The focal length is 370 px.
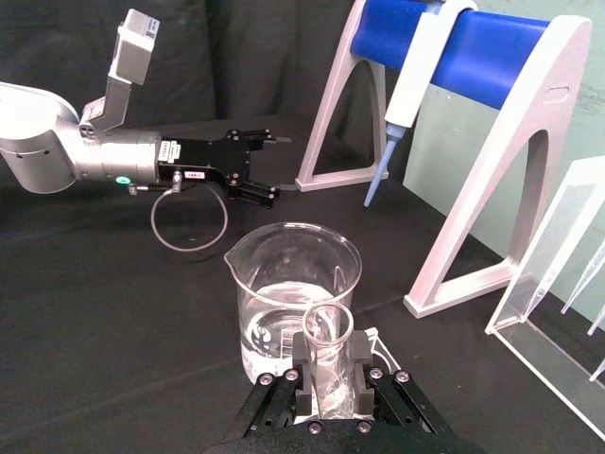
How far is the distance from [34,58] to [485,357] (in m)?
0.820

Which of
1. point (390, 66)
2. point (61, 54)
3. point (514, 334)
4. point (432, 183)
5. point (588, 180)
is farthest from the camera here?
point (432, 183)

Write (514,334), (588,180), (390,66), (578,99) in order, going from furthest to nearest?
(578,99)
(390,66)
(514,334)
(588,180)

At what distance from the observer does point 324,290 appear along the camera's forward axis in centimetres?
31.8

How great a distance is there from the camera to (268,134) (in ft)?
1.474

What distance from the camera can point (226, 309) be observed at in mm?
378

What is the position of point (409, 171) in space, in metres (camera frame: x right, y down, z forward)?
(0.292, -0.151, 1.004)

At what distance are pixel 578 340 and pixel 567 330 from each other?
0.041 ft

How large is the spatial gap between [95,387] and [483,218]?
31.45 inches

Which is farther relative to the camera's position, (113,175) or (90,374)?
(113,175)

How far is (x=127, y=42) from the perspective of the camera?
0.917 feet

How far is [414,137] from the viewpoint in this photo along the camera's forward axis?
3.147 feet

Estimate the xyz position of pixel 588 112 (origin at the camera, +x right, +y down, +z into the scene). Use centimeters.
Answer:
(46.6, -18.8, 60.0)

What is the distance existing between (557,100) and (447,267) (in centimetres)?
16.7

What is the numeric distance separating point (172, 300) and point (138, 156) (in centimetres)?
15.1

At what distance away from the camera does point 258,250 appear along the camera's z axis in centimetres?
29.7

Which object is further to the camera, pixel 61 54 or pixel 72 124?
pixel 61 54

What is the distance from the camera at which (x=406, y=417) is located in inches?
4.79

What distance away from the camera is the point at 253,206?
53.9 centimetres

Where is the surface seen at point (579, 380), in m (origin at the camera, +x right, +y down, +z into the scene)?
(0.251, 0.138, 0.332)

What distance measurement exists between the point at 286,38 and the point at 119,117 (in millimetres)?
545

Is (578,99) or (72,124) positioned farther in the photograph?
(578,99)

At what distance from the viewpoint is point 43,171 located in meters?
0.368
